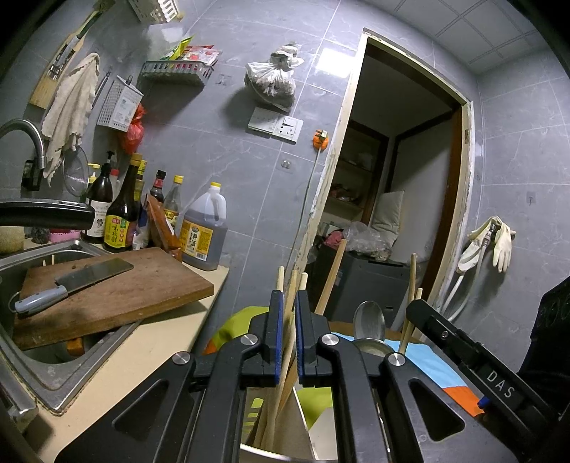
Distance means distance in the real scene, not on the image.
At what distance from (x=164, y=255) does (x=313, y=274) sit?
4.156 ft

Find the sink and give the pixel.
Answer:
(42,367)

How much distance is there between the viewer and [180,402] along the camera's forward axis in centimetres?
4.8

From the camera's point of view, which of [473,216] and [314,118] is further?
[473,216]

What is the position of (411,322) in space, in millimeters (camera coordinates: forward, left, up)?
(135, -93, -61)

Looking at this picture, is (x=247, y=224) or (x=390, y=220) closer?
(x=247, y=224)

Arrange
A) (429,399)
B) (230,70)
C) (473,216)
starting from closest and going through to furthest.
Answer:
(429,399) < (230,70) < (473,216)

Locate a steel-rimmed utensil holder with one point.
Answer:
(263,454)

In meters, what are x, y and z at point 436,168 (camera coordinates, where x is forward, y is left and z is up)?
(1.214, -1.060, 0.504)

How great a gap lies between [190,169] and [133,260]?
0.377 metres

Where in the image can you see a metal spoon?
[370, 320]

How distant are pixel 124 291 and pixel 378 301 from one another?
1.282 meters

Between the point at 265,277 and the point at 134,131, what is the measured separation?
0.689 metres

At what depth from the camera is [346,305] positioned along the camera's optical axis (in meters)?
1.175

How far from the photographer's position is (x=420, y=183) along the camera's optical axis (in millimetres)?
1390

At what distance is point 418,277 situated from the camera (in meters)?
1.186

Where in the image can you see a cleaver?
(74, 281)

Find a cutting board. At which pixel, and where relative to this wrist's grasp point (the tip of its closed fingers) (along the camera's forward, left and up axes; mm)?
[118,291], offset (141, 273, -49)

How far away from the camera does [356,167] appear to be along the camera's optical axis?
199.7cm

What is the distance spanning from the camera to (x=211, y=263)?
61.6 centimetres

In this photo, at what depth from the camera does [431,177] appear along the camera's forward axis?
126.9cm

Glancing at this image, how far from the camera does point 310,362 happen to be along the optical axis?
2.85 inches
